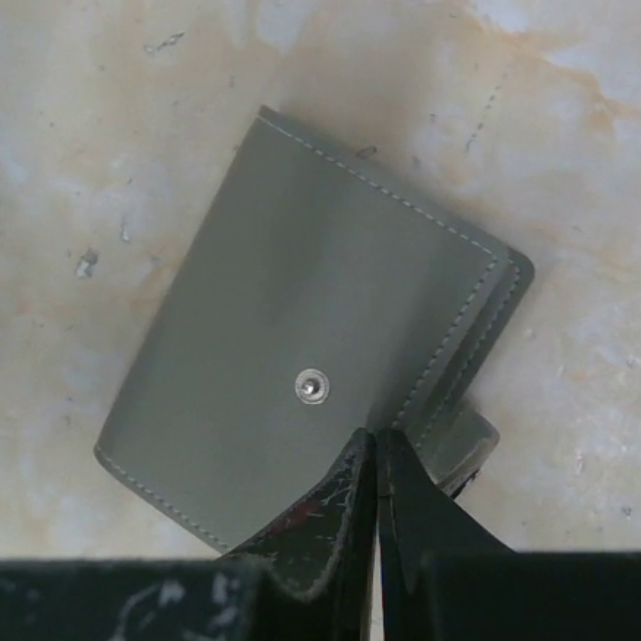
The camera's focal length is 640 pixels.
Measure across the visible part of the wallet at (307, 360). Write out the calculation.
Real size: about 9.4 cm
Endpoints: (169, 292), (489, 450)
Size in the image = sqrt((489 - 169)^2 + (450 - 292)^2) = 357 px
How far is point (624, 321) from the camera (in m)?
0.164
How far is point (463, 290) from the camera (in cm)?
14.7
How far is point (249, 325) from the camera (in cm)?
15.9
